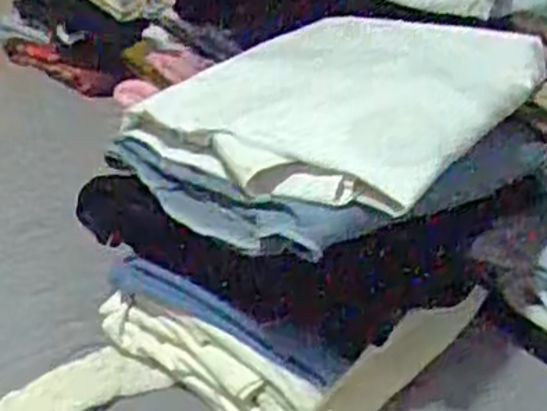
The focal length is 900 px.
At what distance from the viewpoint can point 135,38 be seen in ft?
3.480

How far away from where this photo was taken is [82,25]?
3.692 feet

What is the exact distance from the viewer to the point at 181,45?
39.91 inches

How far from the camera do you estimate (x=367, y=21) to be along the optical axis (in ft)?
2.301

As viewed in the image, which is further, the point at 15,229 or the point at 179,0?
the point at 179,0

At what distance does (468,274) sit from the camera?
2.149ft

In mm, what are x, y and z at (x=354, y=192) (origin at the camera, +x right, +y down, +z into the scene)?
(46, -7, 516)

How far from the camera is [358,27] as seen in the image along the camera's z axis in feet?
2.268

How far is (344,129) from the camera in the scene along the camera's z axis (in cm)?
59.8

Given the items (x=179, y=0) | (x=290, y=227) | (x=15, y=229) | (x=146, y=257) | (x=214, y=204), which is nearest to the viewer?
(x=290, y=227)

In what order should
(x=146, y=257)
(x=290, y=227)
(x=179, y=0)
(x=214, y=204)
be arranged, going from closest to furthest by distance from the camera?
(x=290, y=227)
(x=214, y=204)
(x=146, y=257)
(x=179, y=0)

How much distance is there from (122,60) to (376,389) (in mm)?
629

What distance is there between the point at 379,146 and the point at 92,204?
0.214 meters

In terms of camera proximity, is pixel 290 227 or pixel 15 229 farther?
pixel 15 229

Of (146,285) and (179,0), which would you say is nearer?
(146,285)

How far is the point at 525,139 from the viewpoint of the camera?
61.5 cm

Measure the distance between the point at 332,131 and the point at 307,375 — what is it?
0.161 meters

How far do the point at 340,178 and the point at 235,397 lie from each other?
16.7 cm

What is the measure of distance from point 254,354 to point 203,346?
0.038 m

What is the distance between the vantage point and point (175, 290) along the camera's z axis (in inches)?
23.78

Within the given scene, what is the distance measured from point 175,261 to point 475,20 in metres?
0.283

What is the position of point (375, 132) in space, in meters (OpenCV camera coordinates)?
(0.068, -0.048, 0.600)

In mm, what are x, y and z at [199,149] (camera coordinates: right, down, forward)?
(-49, -37, 598)
